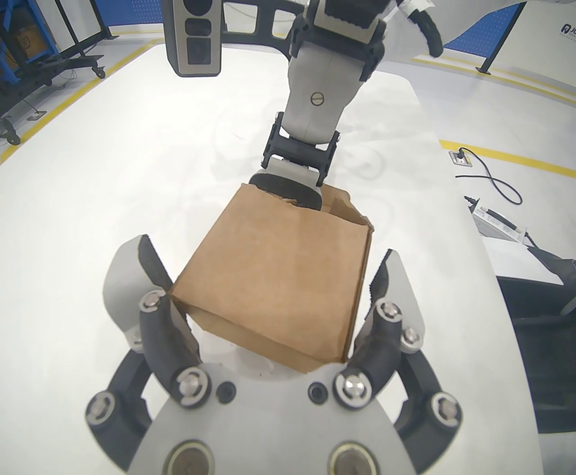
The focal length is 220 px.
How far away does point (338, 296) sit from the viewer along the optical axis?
0.321 feet

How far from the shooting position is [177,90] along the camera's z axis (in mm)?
359

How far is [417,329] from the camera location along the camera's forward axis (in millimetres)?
83

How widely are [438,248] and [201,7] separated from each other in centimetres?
27.7

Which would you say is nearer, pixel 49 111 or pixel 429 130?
pixel 429 130

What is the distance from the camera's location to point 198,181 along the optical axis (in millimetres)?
245

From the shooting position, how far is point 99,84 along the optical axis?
1.190 ft

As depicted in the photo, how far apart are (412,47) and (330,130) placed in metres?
0.101

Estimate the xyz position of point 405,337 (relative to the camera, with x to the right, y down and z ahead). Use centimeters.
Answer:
(4.9, 3.6, 7.9)

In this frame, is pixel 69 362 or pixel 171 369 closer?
pixel 171 369

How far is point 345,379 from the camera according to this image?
5.8 centimetres

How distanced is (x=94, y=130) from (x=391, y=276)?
0.403 meters

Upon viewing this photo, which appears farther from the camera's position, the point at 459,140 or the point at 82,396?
the point at 459,140

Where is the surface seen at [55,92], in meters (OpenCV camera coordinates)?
(-1.874, -1.271, 1.635)

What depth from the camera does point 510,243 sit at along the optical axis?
1.786 ft

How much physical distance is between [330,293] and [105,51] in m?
3.598

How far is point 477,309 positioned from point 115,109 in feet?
1.725

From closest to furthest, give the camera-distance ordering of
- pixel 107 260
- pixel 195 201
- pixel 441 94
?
pixel 107 260 → pixel 195 201 → pixel 441 94

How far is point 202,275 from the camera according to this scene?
3.94 inches

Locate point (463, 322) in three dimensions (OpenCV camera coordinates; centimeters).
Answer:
(16.2, 6.9, 17.5)

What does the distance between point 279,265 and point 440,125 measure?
2033 millimetres

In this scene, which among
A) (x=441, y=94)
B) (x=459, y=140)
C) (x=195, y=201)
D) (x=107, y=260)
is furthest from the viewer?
(x=441, y=94)

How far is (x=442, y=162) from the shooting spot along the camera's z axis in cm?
29.5
